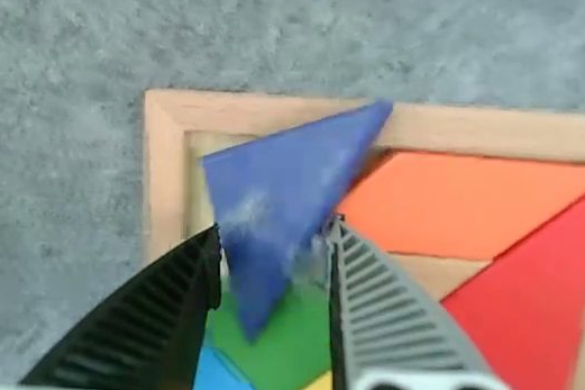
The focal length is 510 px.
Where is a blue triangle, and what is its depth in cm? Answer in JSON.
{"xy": [277, 184], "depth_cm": 12.1}
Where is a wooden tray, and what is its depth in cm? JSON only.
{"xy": [162, 169], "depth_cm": 12.9}
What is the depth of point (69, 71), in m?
0.134
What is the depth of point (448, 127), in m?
0.118
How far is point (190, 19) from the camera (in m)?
0.127
